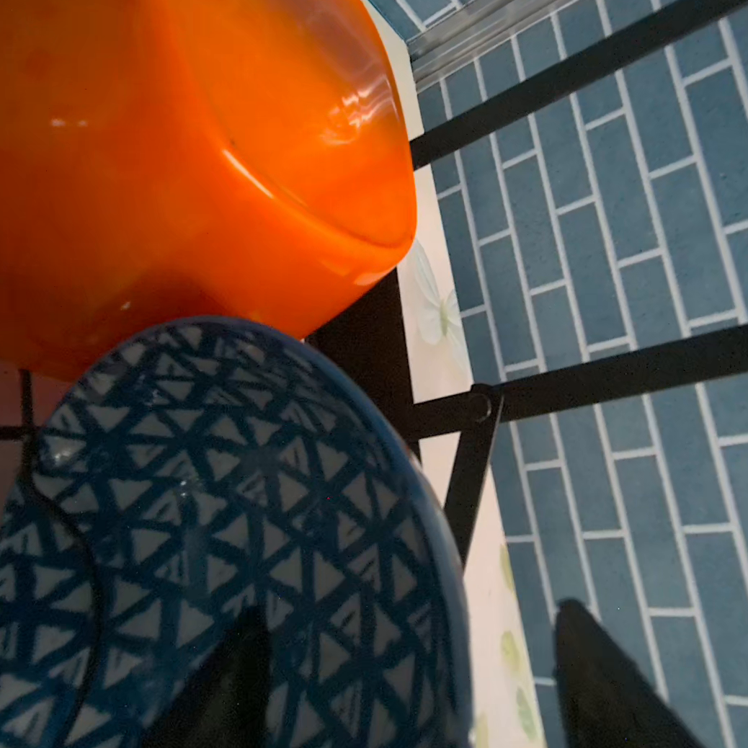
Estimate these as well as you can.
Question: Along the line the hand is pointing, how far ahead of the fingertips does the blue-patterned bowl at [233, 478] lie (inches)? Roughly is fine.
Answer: approximately 2 in

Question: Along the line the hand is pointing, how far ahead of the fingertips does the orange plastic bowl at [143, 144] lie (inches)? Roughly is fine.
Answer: approximately 1 in

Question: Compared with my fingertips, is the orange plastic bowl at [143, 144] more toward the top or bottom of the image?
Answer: top

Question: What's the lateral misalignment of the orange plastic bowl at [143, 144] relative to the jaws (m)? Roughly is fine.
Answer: left: 0.04 m

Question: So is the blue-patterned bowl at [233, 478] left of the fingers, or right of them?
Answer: left

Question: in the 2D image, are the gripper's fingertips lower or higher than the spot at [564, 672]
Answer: higher

